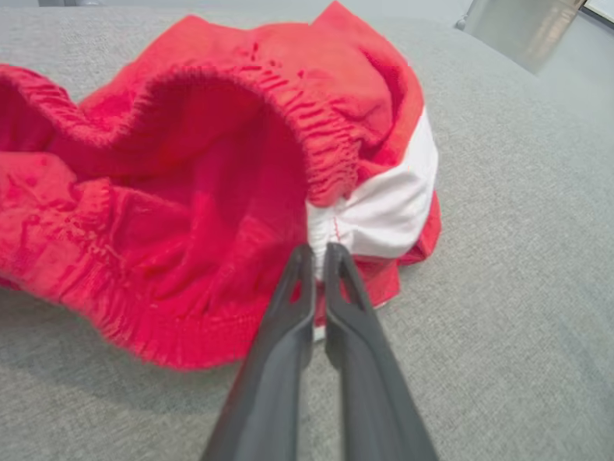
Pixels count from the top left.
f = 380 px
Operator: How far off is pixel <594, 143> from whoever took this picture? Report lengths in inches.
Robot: Its depth is about 15.5 inches.
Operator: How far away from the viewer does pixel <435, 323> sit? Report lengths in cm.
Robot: About 17.6 centimeters from the camera.
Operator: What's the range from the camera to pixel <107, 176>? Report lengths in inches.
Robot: 4.9 inches.
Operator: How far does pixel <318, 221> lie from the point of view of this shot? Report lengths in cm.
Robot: 10.4 centimeters from the camera.
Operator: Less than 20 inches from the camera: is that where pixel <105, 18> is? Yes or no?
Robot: yes
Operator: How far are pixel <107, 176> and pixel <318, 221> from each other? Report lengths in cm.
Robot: My estimate is 7.3 centimeters.
